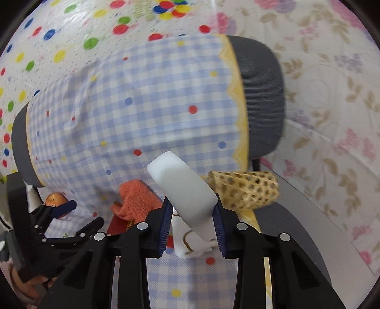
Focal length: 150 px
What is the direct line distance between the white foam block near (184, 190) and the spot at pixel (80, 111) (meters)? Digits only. 0.270
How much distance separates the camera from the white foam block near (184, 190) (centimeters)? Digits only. 10.4
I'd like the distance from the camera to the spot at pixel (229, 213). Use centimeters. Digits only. 8.9
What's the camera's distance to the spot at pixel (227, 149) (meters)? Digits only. 0.272
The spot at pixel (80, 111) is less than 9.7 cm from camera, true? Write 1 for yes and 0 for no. 0
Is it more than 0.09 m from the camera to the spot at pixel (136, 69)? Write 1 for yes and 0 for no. 1
